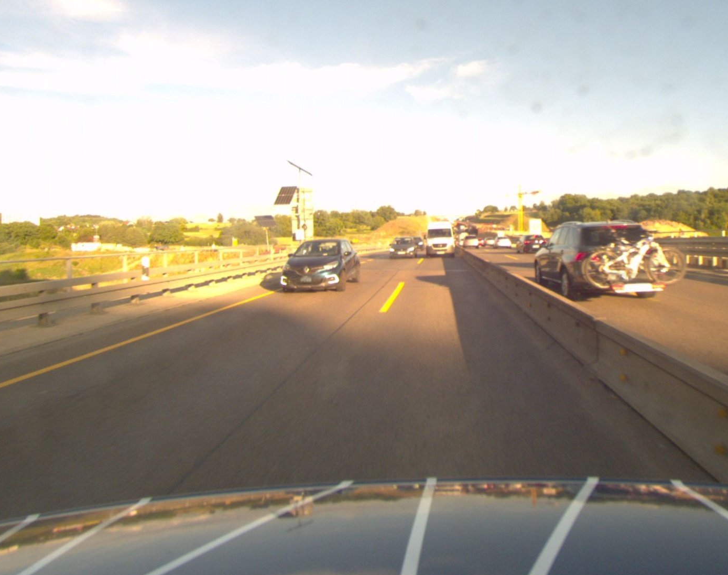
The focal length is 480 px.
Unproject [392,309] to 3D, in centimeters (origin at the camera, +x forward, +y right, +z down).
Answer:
(1097, 71, 48)

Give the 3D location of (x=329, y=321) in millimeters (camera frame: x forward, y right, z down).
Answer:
(10011, -618, 650)

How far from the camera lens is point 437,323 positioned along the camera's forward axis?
8925 mm

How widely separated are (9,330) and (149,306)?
10.3 feet

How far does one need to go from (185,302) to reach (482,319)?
27.5ft

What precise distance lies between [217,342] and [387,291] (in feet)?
21.9

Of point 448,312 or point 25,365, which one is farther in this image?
point 448,312

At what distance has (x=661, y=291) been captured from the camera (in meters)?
6.81

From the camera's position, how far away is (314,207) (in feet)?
101

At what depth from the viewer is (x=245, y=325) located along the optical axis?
10044mm

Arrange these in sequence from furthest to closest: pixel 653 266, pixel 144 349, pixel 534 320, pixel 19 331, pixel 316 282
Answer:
pixel 316 282, pixel 19 331, pixel 144 349, pixel 534 320, pixel 653 266

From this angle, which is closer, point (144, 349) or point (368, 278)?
point (144, 349)

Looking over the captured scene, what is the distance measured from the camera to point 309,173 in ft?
97.2

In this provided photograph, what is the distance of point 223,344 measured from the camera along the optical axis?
8.38 metres

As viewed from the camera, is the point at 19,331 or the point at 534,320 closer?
the point at 534,320

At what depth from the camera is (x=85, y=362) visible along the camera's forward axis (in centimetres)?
778

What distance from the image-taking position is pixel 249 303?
13.6 m

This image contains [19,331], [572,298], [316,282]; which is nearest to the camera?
[19,331]

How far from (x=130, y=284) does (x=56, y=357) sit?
14.0 feet

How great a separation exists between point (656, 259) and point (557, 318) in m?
2.30

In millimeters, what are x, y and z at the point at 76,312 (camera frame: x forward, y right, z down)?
(10114, -5368, 417)

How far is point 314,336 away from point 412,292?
5829mm

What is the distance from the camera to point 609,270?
7529mm
